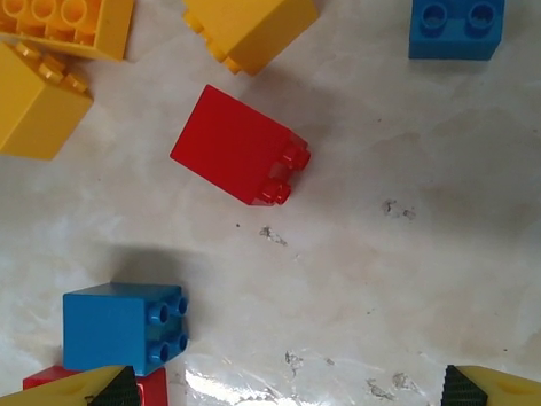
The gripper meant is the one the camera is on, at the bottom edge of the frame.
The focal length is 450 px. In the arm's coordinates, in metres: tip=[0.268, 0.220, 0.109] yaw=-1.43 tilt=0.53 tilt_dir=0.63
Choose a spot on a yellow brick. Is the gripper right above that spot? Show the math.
Yellow brick: pixel (76, 13)
Spot straight below the gripper: (352, 305)
Gap right in the image ≈ -0.118 m
Gap up in the image ≈ 0.128 m
Image right, in the arm's axes = (cos(yaw), sin(yaw)) = (cos(-1.43), sin(-1.43)) = (0.140, -0.990)
Image up, in the arm's axes = (-sin(yaw), cos(yaw)) = (0.990, 0.140)
Move = gap right · image right + gap up · image up = -0.118 · (0.140, -0.990) + 0.128 · (0.990, 0.140) = (0.110, 0.135) m
New position = tip + move = (0.268, 0.220) + (0.110, 0.135) = (0.378, 0.355) m
Distance to move = √(0.110² + 0.135²) = 0.174 m
Lined up (within 0.02 m)? 0.174 ≥ 0.02, so no
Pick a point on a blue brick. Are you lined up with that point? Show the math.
Blue brick: pixel (457, 7)
Spot straight below the gripper: (352, 305)
Gap right in the image ≈ 0.041 m
Gap up in the image ≈ 0.110 m
Image right, in the arm's axes = (cos(yaw), sin(yaw)) = (cos(-1.43), sin(-1.43)) = (0.140, -0.990)
Image up, in the arm's axes = (-sin(yaw), cos(yaw)) = (0.990, 0.140)
Move = gap right · image right + gap up · image up = 0.041 · (0.140, -0.990) + 0.110 · (0.990, 0.140) = (0.115, -0.025) m
New position = tip + move = (0.268, 0.220) + (0.115, -0.025) = (0.383, 0.195) m
Distance to move = √(0.115² + (-0.025)²) = 0.118 m
Lined up (within 0.02 m)? 0.118 ≥ 0.02, so no
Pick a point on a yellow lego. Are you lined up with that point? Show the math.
Yellow lego: pixel (249, 4)
Spot straight below the gripper: (352, 305)
Gap right in the image ≈ -0.032 m
Gap up in the image ≈ 0.115 m
Image right, in the arm's axes = (cos(yaw), sin(yaw)) = (cos(-1.43), sin(-1.43)) = (0.140, -0.990)
Image up, in the arm's axes = (-sin(yaw), cos(yaw)) = (0.990, 0.140)
Move = gap right · image right + gap up · image up = -0.032 · (0.140, -0.990) + 0.115 · (0.990, 0.140) = (0.109, 0.048) m
New position = tip + move = (0.268, 0.220) + (0.109, 0.048) = (0.377, 0.268) m
Distance to move = √(0.109² + 0.048²) = 0.119 m
Lined up (within 0.02 m)? 0.119 ≥ 0.02, so no
